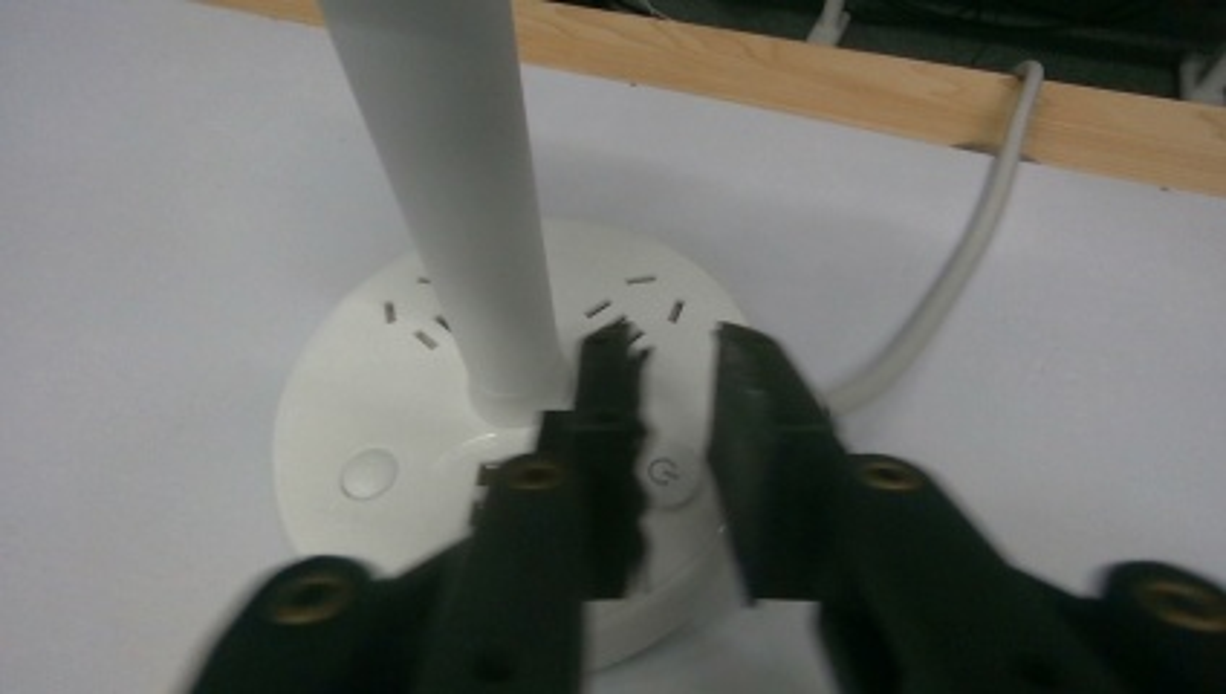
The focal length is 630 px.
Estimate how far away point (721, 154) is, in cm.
24.3
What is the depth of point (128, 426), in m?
0.178
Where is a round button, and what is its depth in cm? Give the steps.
Pixel: (368, 478)
Opposite edges: (342, 474), (394, 474)
Size in pixels = 394 − 342 = 52 px
Physical size ≈ 1.1 cm
Distance = focal length × physical size ÷ size in pixels = 630 × 1.1 ÷ 52 = 13.3 cm
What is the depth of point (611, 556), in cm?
8.2
